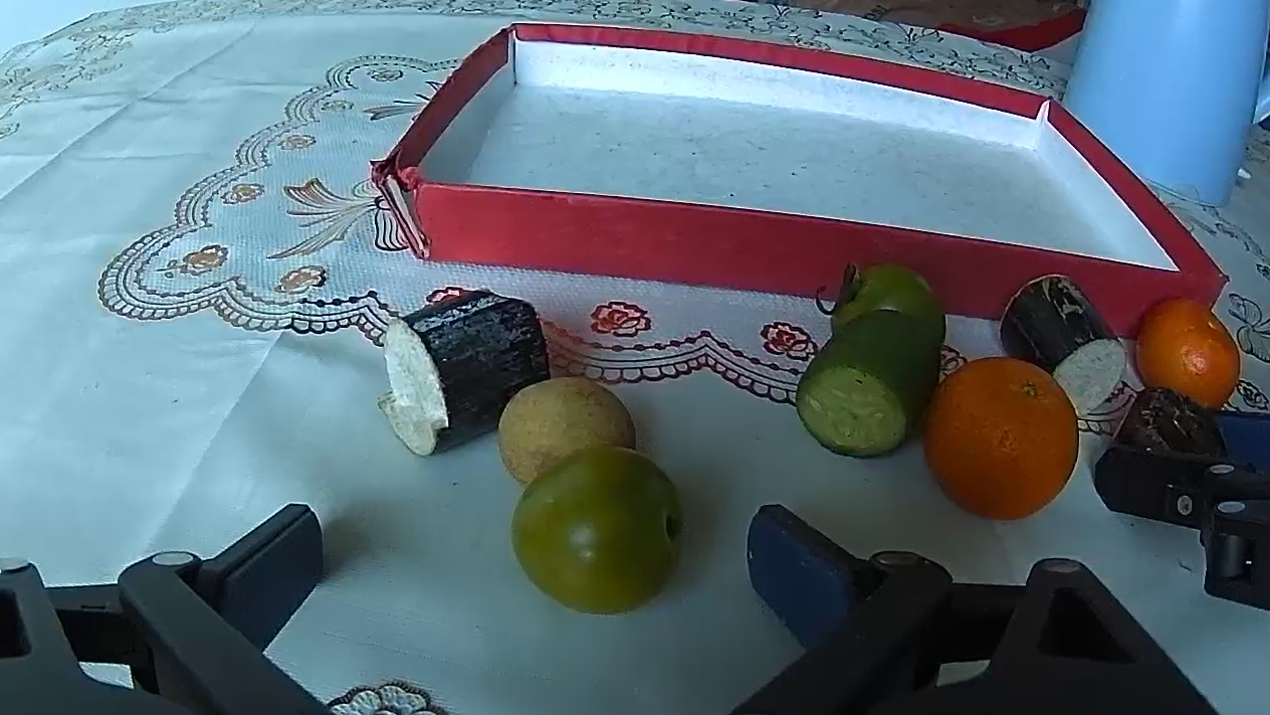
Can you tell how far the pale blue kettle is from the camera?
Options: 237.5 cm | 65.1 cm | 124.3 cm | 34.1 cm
34.1 cm
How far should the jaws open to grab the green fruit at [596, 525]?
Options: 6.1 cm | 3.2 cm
3.2 cm
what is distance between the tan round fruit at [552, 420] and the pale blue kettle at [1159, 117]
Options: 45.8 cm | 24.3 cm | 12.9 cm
45.8 cm
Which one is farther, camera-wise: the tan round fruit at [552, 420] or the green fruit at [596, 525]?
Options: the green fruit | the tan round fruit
the tan round fruit
